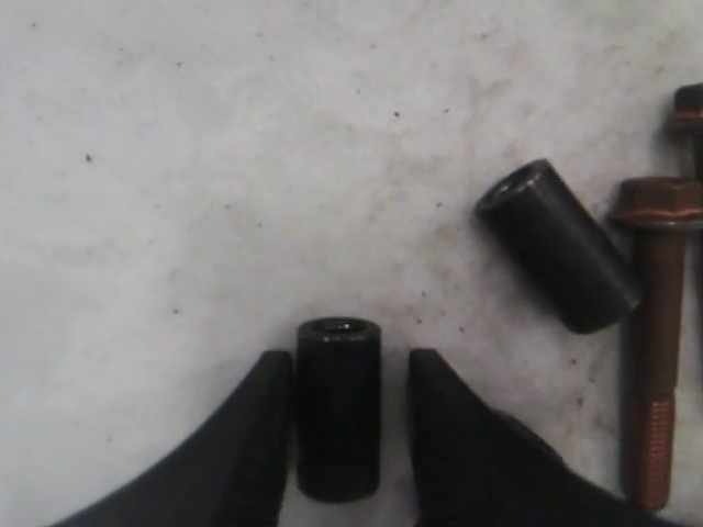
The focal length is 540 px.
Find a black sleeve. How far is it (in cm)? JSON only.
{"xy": [338, 422], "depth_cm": 10.3}
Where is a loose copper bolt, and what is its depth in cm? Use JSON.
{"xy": [656, 331], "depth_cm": 11.3}
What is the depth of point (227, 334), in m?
0.12
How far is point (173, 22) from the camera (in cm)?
11.4
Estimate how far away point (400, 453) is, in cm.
12.5
